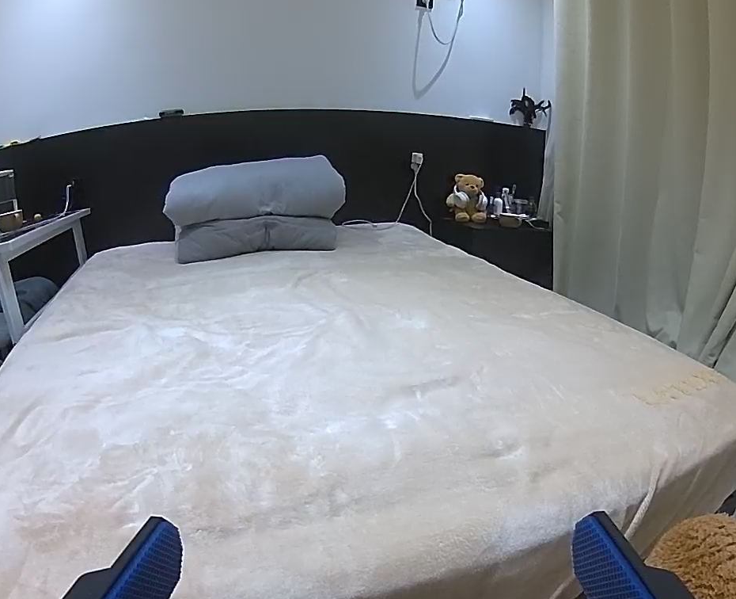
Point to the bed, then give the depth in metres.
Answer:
[298,413], 0.673 metres

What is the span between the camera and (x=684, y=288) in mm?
1517

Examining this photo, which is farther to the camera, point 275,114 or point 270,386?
point 275,114

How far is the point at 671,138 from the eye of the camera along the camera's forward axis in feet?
5.037

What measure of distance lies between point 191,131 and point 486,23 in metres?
1.661

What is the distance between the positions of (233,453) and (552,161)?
2.475 m

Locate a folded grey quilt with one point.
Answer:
[259, 207]

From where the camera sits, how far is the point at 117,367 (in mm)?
828

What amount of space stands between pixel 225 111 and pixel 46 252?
1.055 m

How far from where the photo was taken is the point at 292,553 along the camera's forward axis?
44.3 centimetres

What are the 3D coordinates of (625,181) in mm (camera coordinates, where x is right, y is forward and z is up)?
(1069, 1831, 542)

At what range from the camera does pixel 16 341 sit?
1.135 m

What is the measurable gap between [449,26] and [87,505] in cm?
265.0

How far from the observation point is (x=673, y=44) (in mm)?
1413

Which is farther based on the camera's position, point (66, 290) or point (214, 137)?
point (214, 137)

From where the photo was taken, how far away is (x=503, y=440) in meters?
0.616

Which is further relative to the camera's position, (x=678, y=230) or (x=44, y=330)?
(x=678, y=230)

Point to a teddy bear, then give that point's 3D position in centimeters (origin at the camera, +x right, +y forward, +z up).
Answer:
(468,196), at (50.9, 244.5, 54.1)

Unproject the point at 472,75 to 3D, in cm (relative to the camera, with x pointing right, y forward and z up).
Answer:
(54.7, 244.3, 124.3)

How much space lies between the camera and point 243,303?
1.200 m
